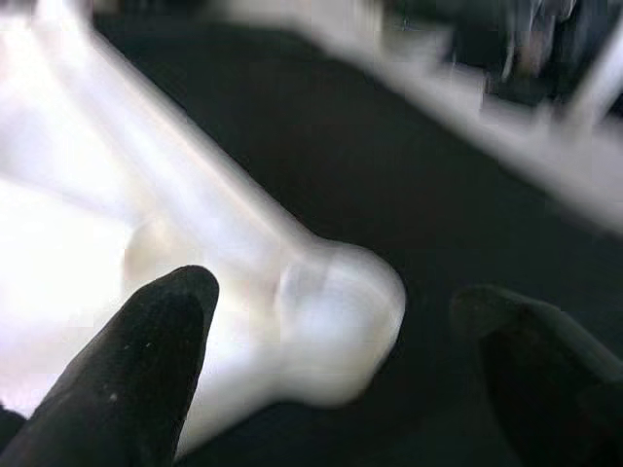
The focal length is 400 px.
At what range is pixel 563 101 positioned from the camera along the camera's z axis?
0.497 feet

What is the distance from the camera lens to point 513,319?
0.078m

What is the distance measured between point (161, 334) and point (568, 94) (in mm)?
163

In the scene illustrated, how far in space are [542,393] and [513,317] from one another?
0.048 feet

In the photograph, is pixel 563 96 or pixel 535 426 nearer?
pixel 535 426

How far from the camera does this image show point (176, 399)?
7.5cm

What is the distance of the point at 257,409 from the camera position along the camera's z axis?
160 millimetres

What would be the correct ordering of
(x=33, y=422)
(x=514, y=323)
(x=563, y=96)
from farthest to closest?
(x=563, y=96) > (x=514, y=323) > (x=33, y=422)

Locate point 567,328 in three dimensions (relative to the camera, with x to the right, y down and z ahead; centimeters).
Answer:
(4.6, 1.7, 7.1)

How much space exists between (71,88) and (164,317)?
11.37 inches

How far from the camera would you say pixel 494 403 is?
81 mm

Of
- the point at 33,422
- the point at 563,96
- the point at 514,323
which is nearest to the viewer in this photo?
the point at 33,422

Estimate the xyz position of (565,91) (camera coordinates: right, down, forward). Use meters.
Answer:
(0.095, -0.053, 0.149)

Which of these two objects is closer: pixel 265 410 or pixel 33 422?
pixel 33 422

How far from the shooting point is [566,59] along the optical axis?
0.142 m

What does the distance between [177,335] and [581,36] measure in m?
0.159

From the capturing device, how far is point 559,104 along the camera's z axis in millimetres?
154

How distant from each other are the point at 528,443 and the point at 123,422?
0.224 feet

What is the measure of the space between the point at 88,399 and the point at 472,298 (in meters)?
0.079

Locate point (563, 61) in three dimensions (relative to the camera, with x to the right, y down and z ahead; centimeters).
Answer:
(9.0, -6.2, 14.2)

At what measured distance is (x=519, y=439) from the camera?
0.239ft

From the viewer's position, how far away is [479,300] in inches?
3.58
